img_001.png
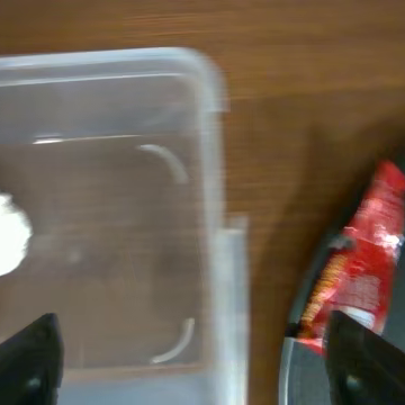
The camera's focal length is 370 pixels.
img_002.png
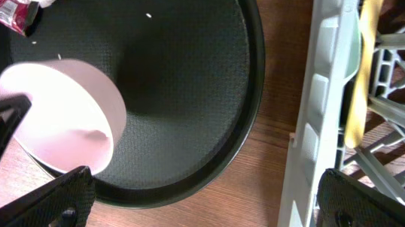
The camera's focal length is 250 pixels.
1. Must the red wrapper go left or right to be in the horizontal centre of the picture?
right
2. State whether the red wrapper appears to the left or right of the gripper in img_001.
right
